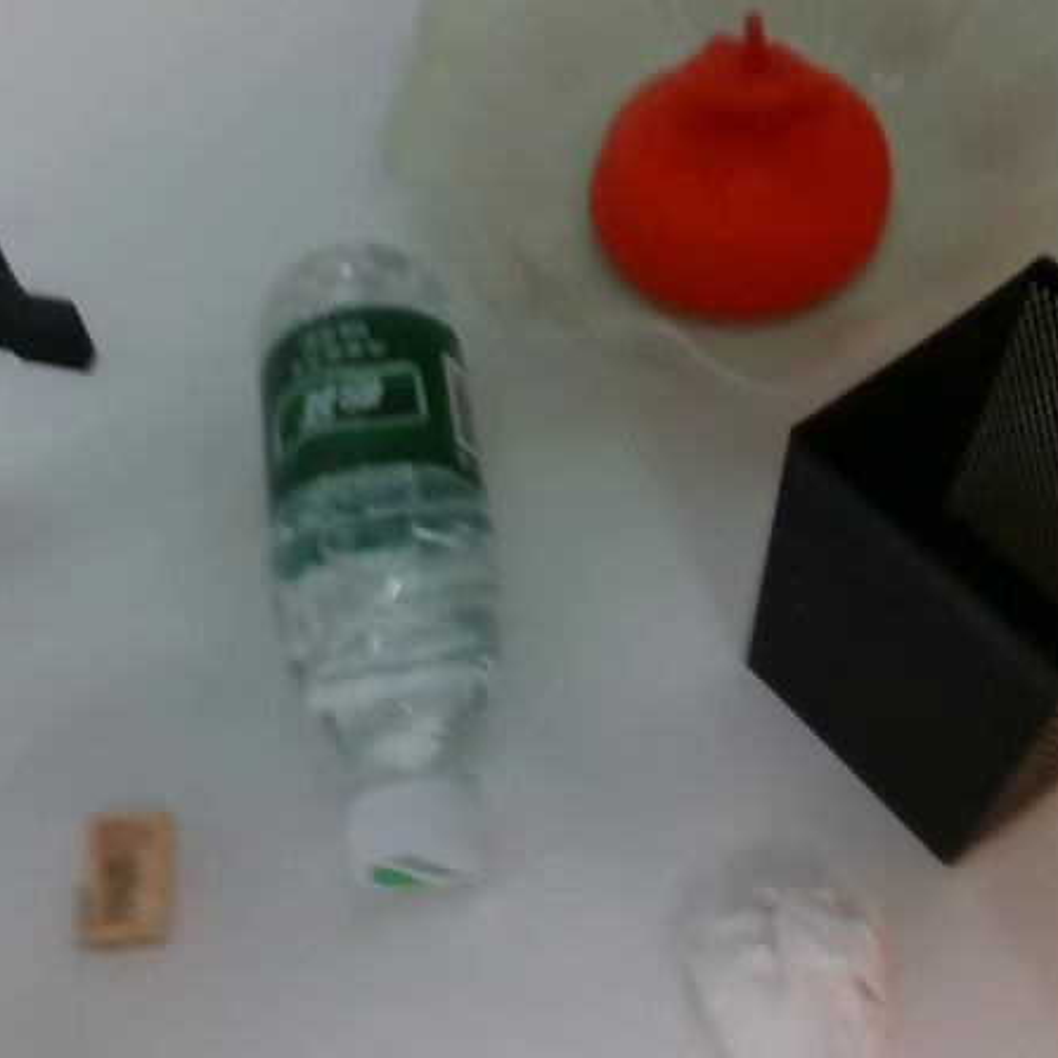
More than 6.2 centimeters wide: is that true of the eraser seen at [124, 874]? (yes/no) No.
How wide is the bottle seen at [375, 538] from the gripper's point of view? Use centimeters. 5.8
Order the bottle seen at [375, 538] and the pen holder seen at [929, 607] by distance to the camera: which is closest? pen holder
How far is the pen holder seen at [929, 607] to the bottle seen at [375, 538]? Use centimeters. 13.0
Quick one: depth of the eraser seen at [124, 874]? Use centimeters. 37.0
